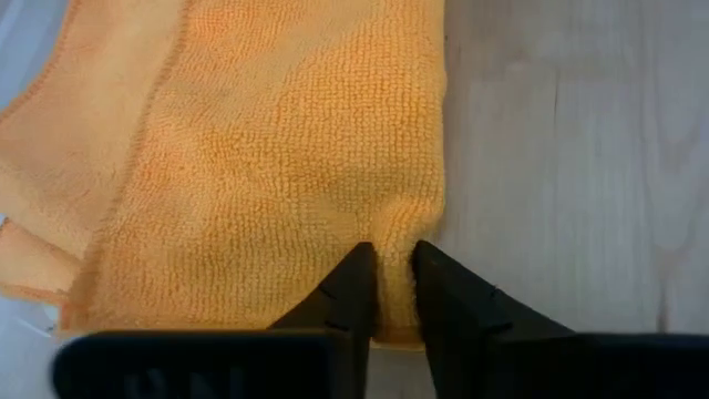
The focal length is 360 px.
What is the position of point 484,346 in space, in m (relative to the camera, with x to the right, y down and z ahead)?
(0.021, 0.023, 0.058)

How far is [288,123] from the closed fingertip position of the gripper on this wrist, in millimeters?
54

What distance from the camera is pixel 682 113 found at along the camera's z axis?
3.83 inches

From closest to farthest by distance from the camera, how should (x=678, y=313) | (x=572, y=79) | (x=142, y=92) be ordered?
(x=678, y=313)
(x=572, y=79)
(x=142, y=92)

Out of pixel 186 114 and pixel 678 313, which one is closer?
pixel 678 313

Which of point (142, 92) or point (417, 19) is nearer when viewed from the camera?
point (417, 19)

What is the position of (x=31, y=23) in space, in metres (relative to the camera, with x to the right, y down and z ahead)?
(-0.173, -0.095, 0.189)

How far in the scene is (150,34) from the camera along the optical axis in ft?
0.496

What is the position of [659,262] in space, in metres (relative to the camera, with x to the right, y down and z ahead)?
(0.075, 0.015, 0.088)

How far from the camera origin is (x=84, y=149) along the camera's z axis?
140 mm

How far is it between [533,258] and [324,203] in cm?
6.0

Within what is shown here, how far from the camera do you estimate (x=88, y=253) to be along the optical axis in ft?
0.384

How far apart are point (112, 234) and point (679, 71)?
0.180 m

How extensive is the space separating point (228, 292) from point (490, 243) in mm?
79

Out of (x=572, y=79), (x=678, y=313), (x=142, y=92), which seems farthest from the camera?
(x=142, y=92)

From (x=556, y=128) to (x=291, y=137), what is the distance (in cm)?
7.9

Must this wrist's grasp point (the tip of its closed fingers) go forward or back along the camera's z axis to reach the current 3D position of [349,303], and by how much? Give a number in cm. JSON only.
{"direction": "back", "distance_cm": 4.0}

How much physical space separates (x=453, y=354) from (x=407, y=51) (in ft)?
0.284

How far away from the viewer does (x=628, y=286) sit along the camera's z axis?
0.289 feet

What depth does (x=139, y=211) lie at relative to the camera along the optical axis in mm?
120

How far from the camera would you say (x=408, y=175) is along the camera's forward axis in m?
0.103

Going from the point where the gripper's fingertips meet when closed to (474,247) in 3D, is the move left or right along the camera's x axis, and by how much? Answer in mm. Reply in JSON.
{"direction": "right", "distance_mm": 23}

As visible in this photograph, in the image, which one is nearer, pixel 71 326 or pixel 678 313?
pixel 678 313

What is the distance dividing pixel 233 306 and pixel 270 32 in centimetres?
10.0

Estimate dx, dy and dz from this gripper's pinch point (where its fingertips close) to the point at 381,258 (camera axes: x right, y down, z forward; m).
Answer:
(-0.004, -0.004, -0.013)

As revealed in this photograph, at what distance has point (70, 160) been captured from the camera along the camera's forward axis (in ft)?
0.454

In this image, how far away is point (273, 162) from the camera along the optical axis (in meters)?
0.110
